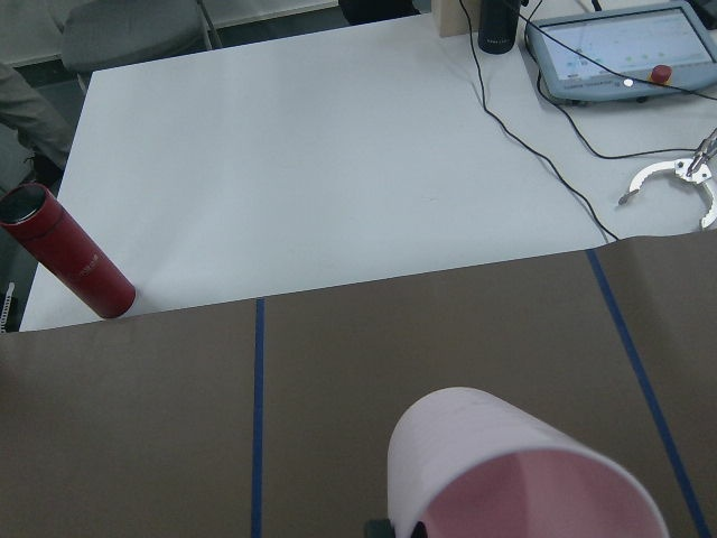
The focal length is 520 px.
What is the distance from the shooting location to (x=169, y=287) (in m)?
0.774

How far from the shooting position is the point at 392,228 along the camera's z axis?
0.797 metres

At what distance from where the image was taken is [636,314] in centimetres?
56.9

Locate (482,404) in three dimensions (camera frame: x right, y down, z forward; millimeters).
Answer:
(44, 47, 187)

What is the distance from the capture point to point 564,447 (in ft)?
0.509

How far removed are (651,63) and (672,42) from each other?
73 mm

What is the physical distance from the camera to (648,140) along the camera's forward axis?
0.836 metres

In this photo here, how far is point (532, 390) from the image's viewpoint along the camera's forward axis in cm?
53.7

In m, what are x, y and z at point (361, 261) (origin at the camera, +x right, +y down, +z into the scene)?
(0.003, -0.015, 0.770)

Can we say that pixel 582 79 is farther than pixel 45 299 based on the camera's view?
Yes

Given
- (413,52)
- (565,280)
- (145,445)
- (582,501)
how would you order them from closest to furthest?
(582,501), (145,445), (565,280), (413,52)

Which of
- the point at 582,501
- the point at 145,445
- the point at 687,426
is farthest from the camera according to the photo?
the point at 145,445

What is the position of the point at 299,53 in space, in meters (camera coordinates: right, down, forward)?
(-0.121, -0.444, 1.057)

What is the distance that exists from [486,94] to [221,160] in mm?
486

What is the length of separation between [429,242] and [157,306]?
410 mm

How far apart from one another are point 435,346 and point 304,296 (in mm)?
167

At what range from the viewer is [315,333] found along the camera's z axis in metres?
0.598

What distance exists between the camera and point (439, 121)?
2.989 feet

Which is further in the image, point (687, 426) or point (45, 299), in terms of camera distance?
point (45, 299)

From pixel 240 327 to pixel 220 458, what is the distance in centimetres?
14.8

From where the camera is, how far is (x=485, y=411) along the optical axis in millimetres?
178

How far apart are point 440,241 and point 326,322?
255mm
